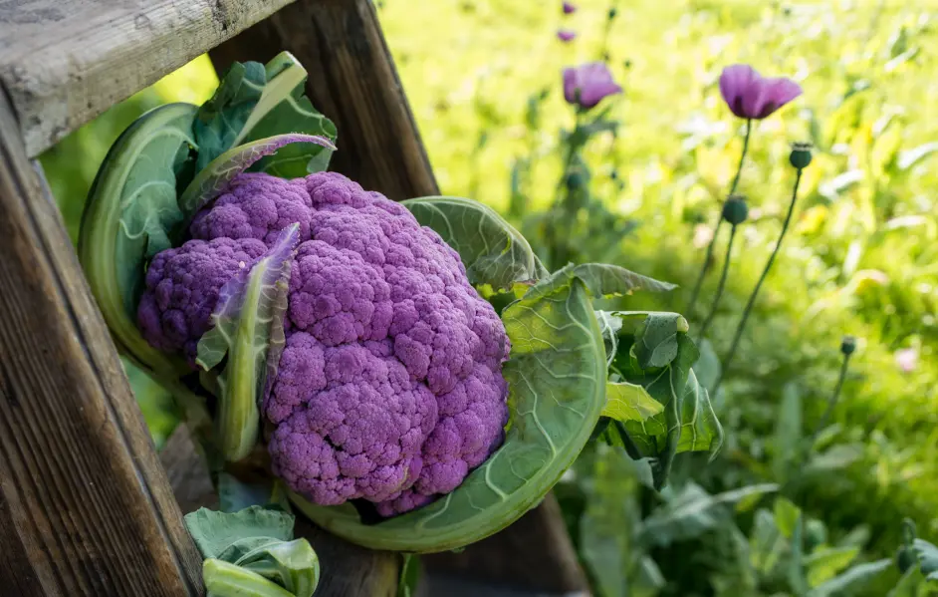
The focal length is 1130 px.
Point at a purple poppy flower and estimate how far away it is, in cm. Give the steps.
Pixel: (755, 92)
Edges: (720, 86), (801, 94)
Size in pixels = √((801 - 720)² + (94 - 86)²) = 81 px
True size ≈ 7.5 cm
Distance = focal length × true size / size in pixels = 1130 × 7.5 / 81 = 104.6 cm
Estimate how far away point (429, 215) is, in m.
0.887
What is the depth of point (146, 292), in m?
0.751
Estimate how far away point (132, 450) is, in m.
0.604
